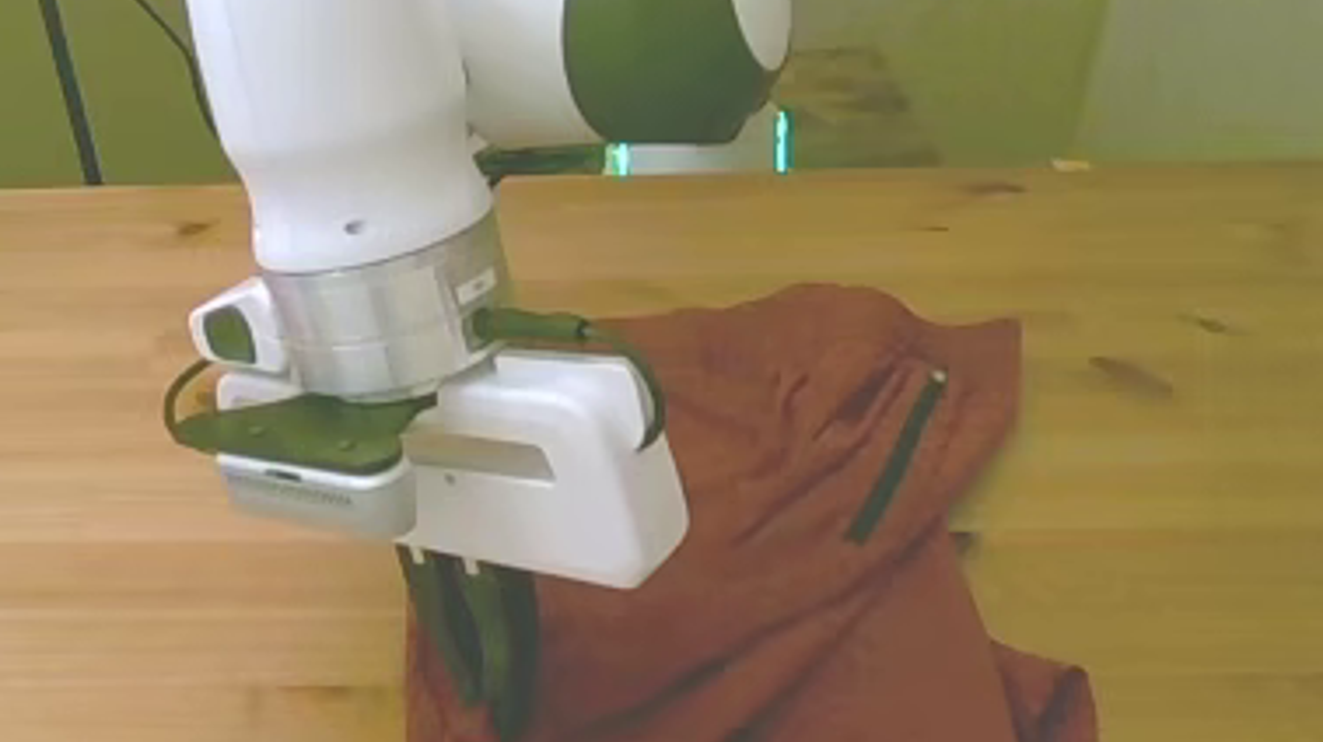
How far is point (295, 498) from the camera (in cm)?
56.6
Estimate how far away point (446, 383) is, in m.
0.483
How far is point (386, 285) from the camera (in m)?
0.461
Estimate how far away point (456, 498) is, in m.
0.503
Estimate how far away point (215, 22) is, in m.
0.445
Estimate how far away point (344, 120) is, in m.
0.442
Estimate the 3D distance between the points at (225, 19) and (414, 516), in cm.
19.8
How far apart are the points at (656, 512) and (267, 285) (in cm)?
15.6
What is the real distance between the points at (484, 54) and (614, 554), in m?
0.181
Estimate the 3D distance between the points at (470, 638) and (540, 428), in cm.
12.4
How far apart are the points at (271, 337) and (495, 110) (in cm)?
11.6
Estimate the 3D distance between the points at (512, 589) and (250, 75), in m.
0.229
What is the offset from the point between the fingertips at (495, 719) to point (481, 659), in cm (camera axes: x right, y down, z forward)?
-0.5, -3.2, -2.8
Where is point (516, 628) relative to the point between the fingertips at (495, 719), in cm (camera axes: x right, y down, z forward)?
0.8, -4.2, -1.8
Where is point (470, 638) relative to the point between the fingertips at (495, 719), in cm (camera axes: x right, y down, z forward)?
-0.9, -4.1, -2.9
